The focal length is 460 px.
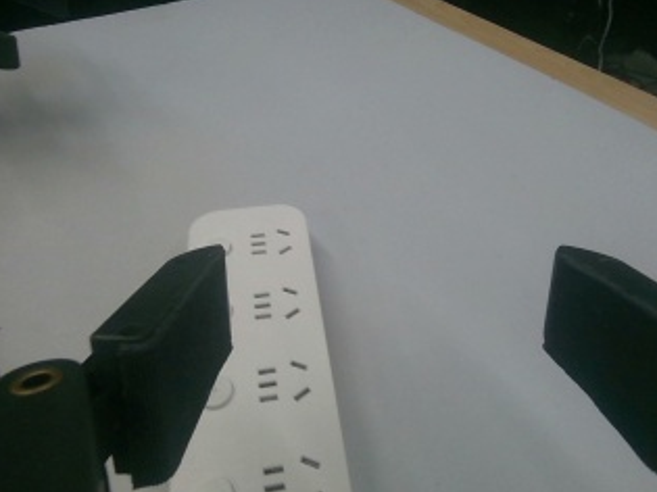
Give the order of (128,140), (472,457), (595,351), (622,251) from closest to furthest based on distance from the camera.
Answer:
(595,351) → (472,457) → (622,251) → (128,140)

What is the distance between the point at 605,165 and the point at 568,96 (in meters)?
0.112

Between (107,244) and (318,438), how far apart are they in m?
0.197

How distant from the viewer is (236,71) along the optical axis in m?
0.461

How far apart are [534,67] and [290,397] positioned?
46.3cm

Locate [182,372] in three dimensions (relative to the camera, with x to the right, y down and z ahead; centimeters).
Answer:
(-2.3, 2.0, 7.3)

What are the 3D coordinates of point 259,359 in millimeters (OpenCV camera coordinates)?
(-31, 52, 207)

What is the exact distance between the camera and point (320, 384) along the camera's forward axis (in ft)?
0.655

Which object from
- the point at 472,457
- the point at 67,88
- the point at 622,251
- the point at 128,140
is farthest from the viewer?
the point at 67,88

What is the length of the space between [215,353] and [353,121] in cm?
34.3

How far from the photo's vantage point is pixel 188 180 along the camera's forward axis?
34.2 centimetres

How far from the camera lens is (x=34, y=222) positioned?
310mm

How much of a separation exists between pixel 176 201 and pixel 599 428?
29.2 centimetres

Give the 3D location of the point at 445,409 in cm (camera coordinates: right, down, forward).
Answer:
(5.8, 8.2, 22.5)

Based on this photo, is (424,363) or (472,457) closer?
(472,457)

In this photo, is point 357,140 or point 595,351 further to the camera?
point 357,140

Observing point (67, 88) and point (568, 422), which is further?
point (67, 88)

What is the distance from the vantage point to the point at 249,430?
186 mm

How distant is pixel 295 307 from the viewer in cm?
22.6

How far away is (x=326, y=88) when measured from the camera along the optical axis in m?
0.441

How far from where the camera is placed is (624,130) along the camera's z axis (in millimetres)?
402

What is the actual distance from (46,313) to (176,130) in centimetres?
19.0

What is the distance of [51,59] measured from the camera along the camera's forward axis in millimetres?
473
